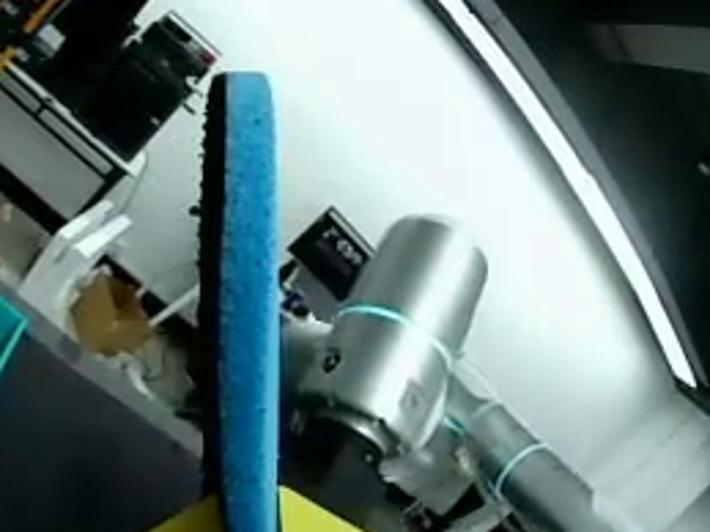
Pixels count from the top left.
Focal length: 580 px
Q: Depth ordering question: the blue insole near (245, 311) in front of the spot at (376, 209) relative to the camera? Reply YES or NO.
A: YES
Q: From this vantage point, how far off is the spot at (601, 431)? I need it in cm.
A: 464.4 centimetres
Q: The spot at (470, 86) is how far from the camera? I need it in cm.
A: 335.7 centimetres
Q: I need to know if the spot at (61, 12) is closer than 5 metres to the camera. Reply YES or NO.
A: YES
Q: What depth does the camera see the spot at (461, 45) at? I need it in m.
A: 3.264 metres
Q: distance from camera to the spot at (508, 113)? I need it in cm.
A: 347.8 centimetres
